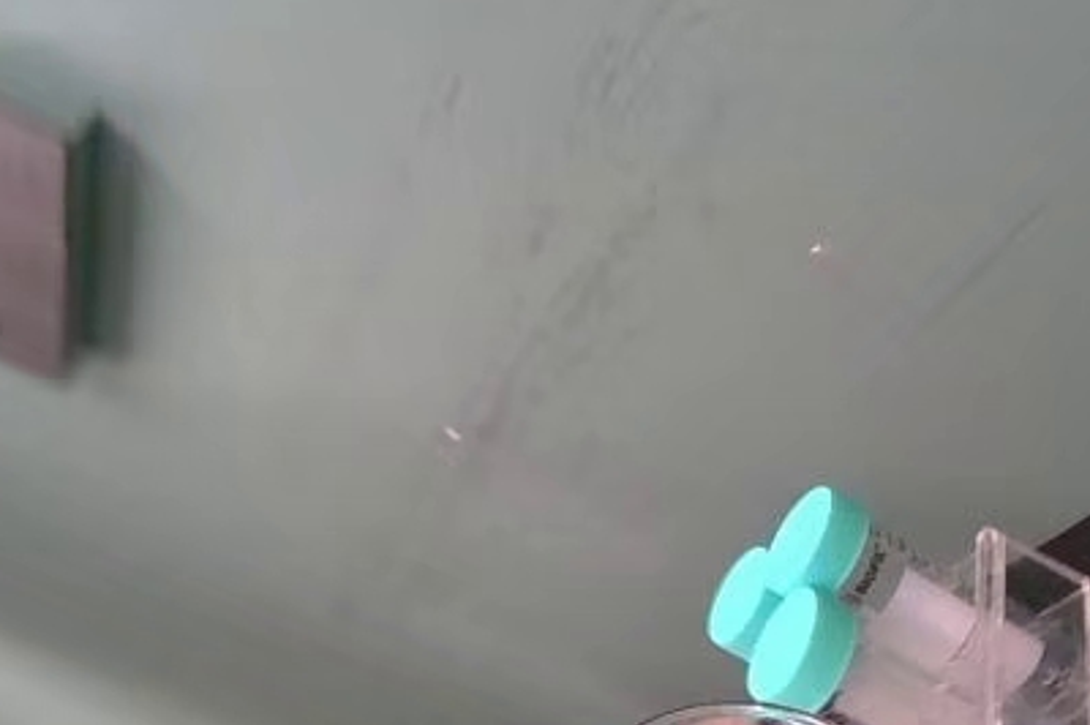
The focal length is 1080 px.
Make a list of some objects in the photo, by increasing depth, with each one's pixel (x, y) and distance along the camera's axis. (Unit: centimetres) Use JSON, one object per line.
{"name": "tube with teal cap", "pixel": [829, 541], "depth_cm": 29.1}
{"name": "tube with teal cap", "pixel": [745, 600], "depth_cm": 32.3}

